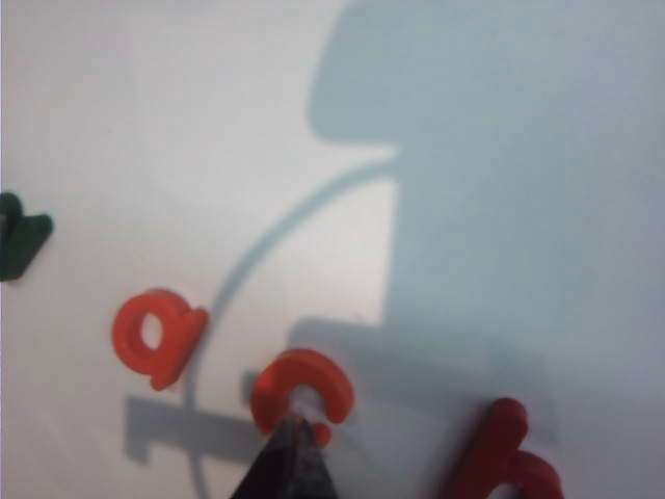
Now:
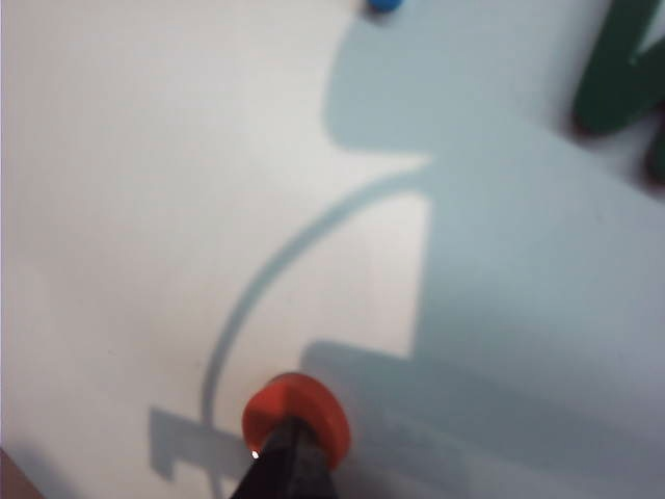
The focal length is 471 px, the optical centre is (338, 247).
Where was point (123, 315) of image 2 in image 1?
out of view
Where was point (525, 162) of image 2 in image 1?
out of view
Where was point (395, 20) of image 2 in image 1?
out of view
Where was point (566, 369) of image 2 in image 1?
[9, 379]
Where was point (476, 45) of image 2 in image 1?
out of view
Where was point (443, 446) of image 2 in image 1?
out of view
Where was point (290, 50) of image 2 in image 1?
out of view
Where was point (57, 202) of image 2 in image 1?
out of view
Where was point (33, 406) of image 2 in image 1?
out of view
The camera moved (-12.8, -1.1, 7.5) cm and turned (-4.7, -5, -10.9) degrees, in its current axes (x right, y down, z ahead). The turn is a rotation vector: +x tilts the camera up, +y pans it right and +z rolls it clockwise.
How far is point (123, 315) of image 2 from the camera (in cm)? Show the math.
Match in image 1: out of view, so can't triangulate
Estimated depth ≈ 11.8 cm
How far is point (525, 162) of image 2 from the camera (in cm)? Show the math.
Match in image 1: out of view, so can't triangulate
Estimated depth ≈ 7.6 cm
